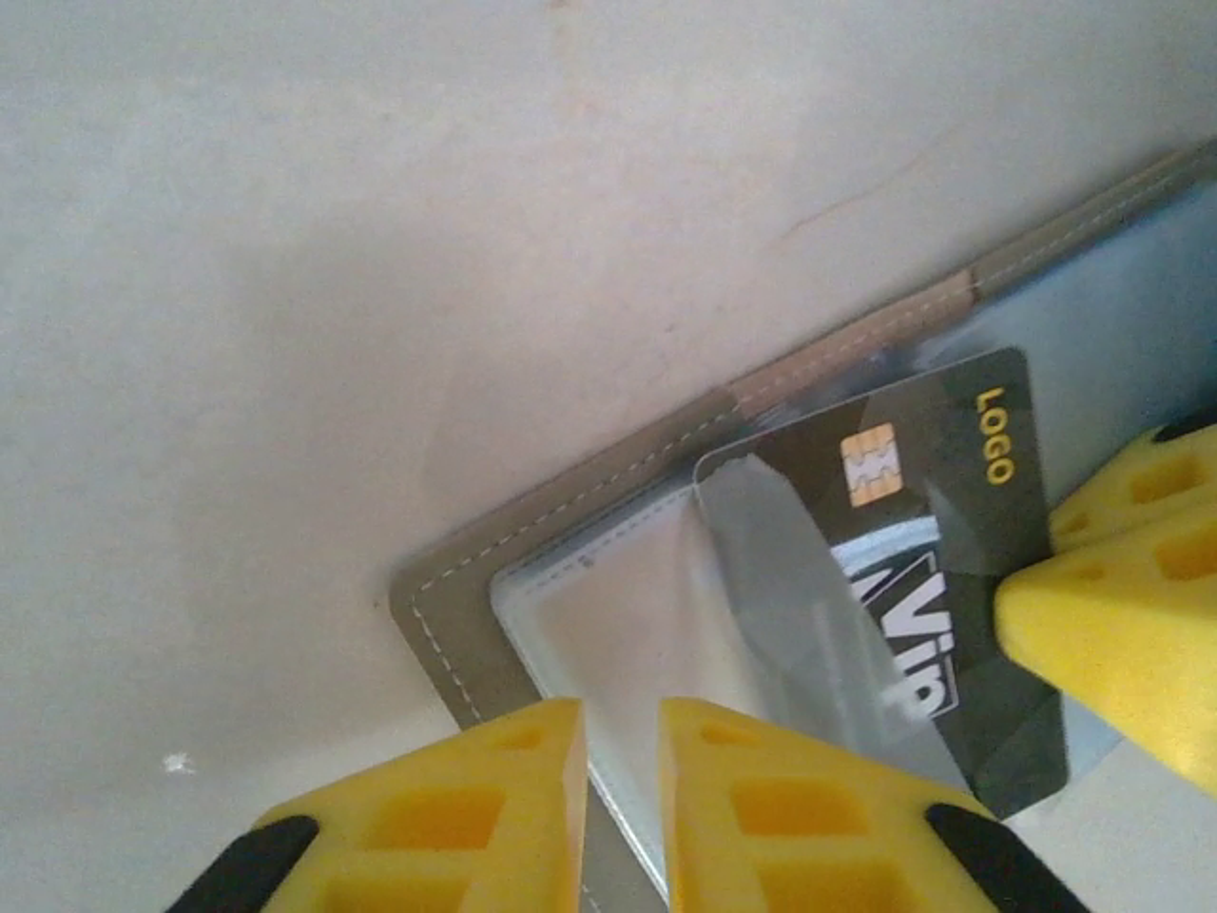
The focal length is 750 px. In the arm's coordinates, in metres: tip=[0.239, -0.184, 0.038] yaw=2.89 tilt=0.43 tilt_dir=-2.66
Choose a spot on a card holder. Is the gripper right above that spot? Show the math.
Card holder: pixel (1100, 293)
Where the gripper would land: (591, 688)
Offset right in the image ≈ 0.092 m
Offset up in the image ≈ 0.056 m
Image right, in the arm's axes = (cos(yaw), sin(yaw)) = (cos(2.89), sin(2.89)) = (-0.969, 0.249)
Image up, in the arm's axes = (-sin(yaw), cos(yaw)) = (-0.249, -0.969)
Move = offset right * image right + offset up * image up = 0.092 * (-0.969, 0.249) + 0.056 * (-0.249, -0.969) = (-0.103, -0.031) m
Target = tip + move = (0.239, -0.184) + (-0.103, -0.031) = (0.136, -0.215) m
Length of the move = sqrt((-0.103)^2 + (-0.031)^2) = 0.108 m
Lined up (within 0.02 m)? 0.108 >= 0.02, so no
